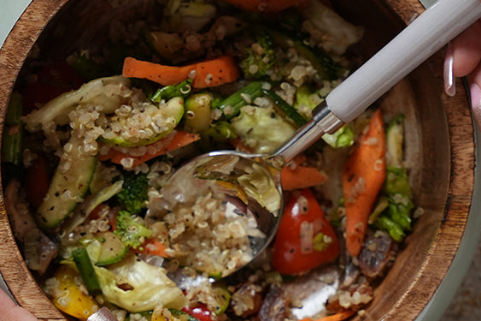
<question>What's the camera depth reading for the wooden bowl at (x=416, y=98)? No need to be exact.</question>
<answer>~61 cm.</answer>
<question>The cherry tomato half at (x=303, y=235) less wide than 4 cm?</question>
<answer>Yes.</answer>
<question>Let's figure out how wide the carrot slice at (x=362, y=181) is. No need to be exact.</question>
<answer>~2 cm.</answer>
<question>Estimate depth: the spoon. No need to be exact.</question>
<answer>~57 cm.</answer>
